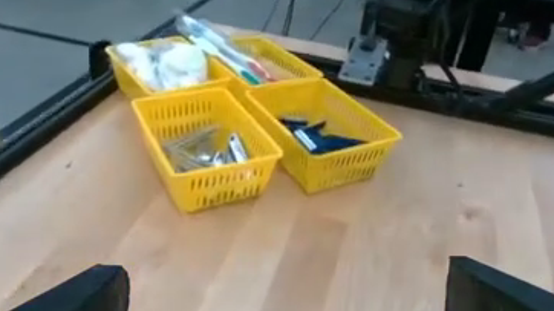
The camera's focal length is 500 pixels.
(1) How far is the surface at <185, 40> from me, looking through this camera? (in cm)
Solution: Around 65.9 cm.
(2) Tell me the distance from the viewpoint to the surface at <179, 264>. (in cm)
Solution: Around 41.6 cm.
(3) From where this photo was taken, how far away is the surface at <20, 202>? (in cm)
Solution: Around 46.0 cm.
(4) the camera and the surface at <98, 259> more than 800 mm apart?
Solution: Nope.
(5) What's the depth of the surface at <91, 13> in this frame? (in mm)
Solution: Around 3292 mm.
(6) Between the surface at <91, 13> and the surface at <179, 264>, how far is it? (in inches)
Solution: Around 128.9 in.
